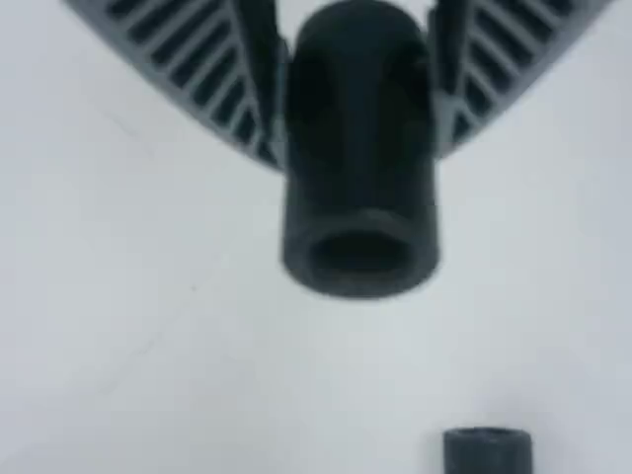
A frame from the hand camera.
The picture puts the spot at 36,178 at a depth of 190 mm.
Weighing the spot at 583,362 against the spot at 157,177 for camera distance, the nearer is the spot at 157,177.
The camera is separated from the spot at 554,140 by 277 mm.
